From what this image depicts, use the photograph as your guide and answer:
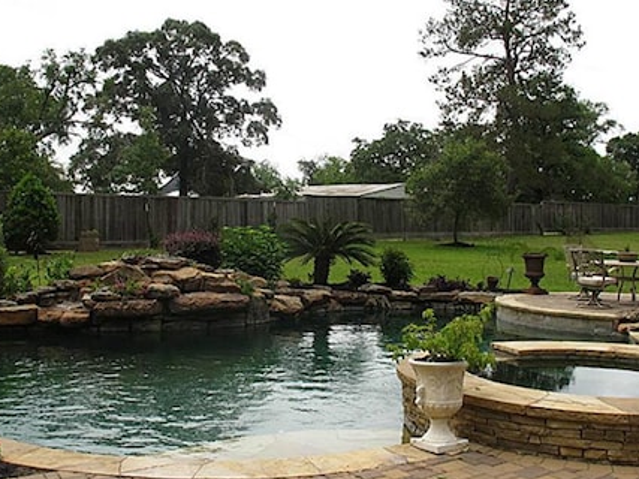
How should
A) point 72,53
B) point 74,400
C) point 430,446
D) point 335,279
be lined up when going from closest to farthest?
point 430,446, point 74,400, point 335,279, point 72,53

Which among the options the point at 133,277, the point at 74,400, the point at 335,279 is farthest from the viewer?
the point at 335,279

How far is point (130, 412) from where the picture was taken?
618 cm

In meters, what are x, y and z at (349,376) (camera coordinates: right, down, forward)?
(0.32, 1.46, 7.79)

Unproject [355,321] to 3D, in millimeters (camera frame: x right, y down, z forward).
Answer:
(577, 1320, 11832)

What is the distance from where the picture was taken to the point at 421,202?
919 inches

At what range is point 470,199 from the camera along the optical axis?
22781 mm

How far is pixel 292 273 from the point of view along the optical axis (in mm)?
15394

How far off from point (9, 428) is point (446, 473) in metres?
3.55

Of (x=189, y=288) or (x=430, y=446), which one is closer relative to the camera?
(x=430, y=446)

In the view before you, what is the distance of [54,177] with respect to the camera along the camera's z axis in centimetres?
2608

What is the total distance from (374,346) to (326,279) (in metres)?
4.20

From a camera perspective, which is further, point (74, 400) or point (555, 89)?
point (555, 89)

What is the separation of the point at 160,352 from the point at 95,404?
8.05ft

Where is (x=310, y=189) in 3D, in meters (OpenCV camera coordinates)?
(-0.46, -2.51, 36.35)

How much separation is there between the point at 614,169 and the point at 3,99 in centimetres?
3826

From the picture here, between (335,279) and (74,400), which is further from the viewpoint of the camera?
(335,279)

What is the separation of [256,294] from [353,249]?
119 inches

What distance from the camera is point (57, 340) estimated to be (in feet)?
30.8

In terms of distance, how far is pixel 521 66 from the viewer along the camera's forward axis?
106ft

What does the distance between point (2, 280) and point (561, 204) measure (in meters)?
26.9

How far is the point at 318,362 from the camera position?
8.51 meters

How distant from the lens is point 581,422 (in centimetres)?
416
